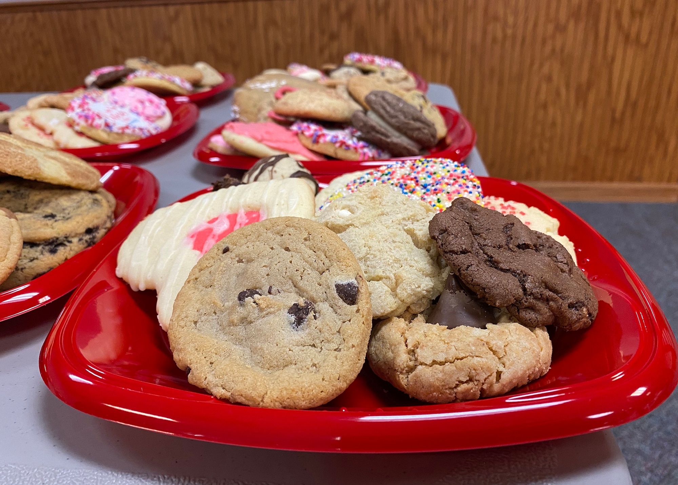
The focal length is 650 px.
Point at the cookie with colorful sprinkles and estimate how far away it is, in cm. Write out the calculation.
Position in the image: (415, 183)
Opposite edges: (320, 191), (476, 180)
Size in pixels = sqrt((476 - 320)^2 + (191 - 180)^2) = 156 px
Real size ≈ 7.8 cm
Distance from the camera = focal length * real size / size in pixels = 650 * 7.8 / 156 = 32.5 cm
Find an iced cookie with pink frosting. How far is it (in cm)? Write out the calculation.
Position in the image: (199, 232)
Opposite edges: (119, 277), (301, 179)
Size in pixels = sqrt((301 - 119)^2 + (277 - 179)^2) = 207 px
Real size ≈ 9.3 cm
Distance from the camera = focal length * real size / size in pixels = 650 * 9.3 / 207 = 29.2 cm
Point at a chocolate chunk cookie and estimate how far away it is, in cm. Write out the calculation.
Position in the image: (274, 317)
Opposite edges: (174, 358), (363, 278)
Size in pixels = sqrt((363 - 174)^2 + (358 - 278)^2) = 205 px
Real size ≈ 7.4 cm
Distance from the camera = focal length * real size / size in pixels = 650 * 7.4 / 205 = 23.5 cm
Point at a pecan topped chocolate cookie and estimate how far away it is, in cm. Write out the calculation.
Position in the image: (514, 266)
Opposite edges: (434, 216), (594, 318)
Size in pixels = sqrt((594 - 434)^2 + (318 - 216)^2) = 190 px
Real size ≈ 7.2 cm
Distance from the camera = focal length * real size / size in pixels = 650 * 7.2 / 190 = 24.6 cm
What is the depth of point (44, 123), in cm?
47.6
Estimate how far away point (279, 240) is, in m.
0.254
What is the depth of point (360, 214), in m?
0.279
